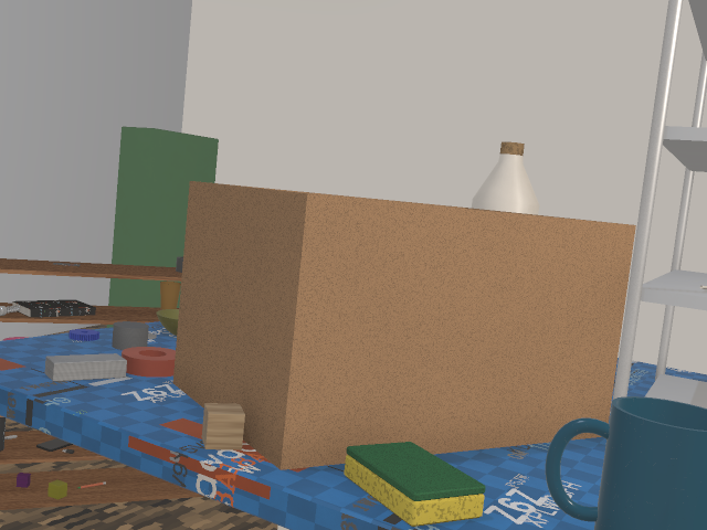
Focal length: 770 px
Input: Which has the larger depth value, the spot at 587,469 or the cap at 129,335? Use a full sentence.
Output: Between the spot at 587,469 and the cap at 129,335, the greater distance from the camera belongs to the cap at 129,335.
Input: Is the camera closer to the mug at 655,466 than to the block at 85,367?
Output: Yep
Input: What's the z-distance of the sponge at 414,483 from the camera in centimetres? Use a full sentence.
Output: From the viewpoint of this photo, the sponge at 414,483 is 55.0 centimeters away.
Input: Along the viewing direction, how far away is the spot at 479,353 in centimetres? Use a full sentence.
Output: In camera coordinates, the spot at 479,353 has a depth of 70.7 centimeters.
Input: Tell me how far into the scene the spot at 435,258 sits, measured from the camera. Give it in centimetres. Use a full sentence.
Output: The camera sees the spot at 435,258 at a depth of 66.6 centimeters.
